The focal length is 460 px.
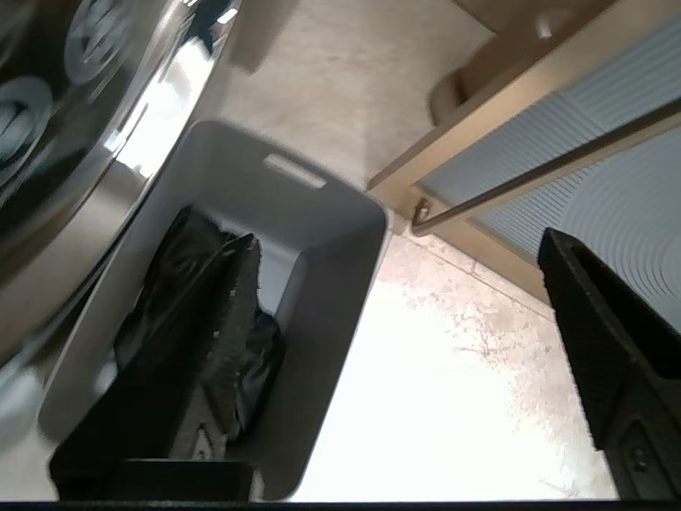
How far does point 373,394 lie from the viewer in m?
0.86

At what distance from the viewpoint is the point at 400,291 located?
92.6 centimetres

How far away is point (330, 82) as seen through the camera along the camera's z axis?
0.96 metres

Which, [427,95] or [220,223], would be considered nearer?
[220,223]

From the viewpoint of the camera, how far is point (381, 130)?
987 millimetres

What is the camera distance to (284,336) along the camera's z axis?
2.375ft

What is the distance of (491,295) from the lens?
1.00 m

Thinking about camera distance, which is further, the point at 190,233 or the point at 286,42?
the point at 286,42

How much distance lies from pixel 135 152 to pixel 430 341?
69.5 centimetres

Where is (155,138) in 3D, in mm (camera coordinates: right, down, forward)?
(-161, -102, 405)

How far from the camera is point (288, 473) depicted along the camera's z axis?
1.662 feet

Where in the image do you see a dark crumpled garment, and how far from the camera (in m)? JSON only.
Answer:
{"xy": [174, 267], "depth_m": 0.606}

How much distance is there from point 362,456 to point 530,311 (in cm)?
50.7

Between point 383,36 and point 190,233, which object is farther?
point 383,36

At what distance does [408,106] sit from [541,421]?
2.515ft

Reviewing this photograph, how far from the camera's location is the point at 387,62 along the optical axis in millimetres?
1038

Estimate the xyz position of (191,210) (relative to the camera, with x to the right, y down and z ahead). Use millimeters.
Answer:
(-208, -63, 650)

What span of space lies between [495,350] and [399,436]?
287 mm
